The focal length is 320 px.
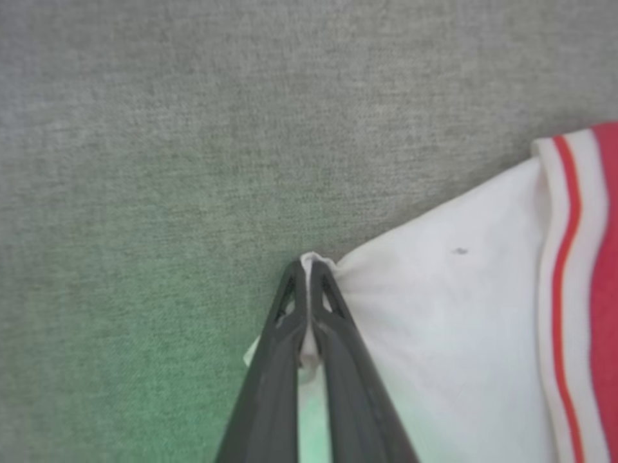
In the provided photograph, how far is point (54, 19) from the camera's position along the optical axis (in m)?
0.103

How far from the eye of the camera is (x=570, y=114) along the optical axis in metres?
0.127

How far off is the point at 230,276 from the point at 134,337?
0.120 ft

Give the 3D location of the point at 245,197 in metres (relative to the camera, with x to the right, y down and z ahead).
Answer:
(-0.022, -0.012, 0.112)

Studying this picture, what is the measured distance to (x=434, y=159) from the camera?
0.120m

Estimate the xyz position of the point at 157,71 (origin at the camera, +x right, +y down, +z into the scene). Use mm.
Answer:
(-52, -55, 107)

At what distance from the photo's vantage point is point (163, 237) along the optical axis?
0.108 metres

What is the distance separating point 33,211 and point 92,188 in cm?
2.0

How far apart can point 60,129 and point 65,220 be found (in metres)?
0.031

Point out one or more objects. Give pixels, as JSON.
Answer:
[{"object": "white sleeve", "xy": [447, 321]}]

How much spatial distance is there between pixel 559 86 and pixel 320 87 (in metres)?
0.101

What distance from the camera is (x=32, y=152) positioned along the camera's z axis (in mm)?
103

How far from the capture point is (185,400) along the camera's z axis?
11.2cm

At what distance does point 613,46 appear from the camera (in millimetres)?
130

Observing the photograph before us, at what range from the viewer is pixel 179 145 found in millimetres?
109
